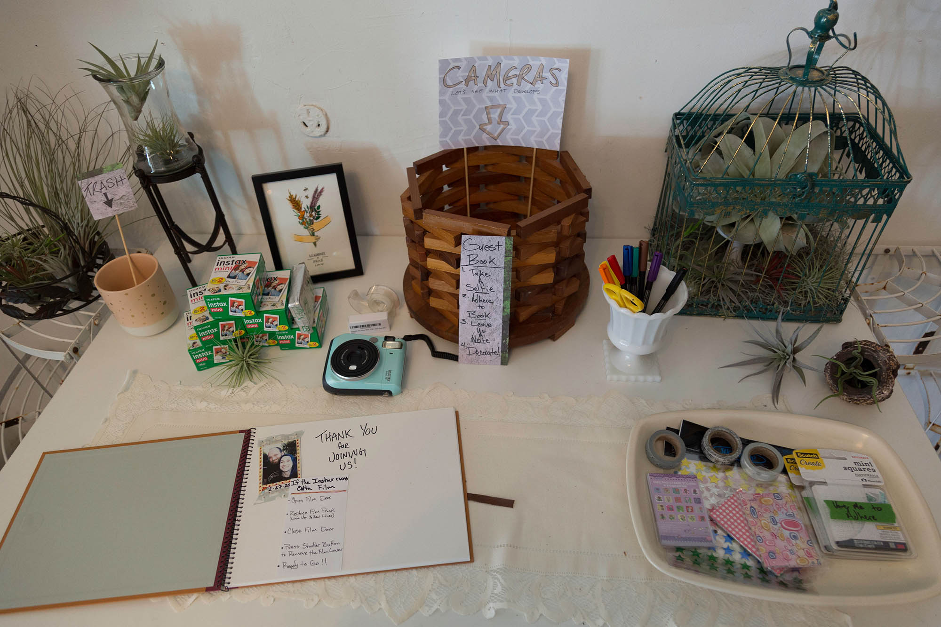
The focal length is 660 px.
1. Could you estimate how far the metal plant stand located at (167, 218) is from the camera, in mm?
1027 mm
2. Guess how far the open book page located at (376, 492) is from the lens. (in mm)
824 mm
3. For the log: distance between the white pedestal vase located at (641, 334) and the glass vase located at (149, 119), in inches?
30.1 in
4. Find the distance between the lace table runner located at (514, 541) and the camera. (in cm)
78.6 cm
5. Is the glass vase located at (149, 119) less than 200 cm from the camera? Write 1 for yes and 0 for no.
1
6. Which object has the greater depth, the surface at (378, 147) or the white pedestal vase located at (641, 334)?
The surface at (378, 147)
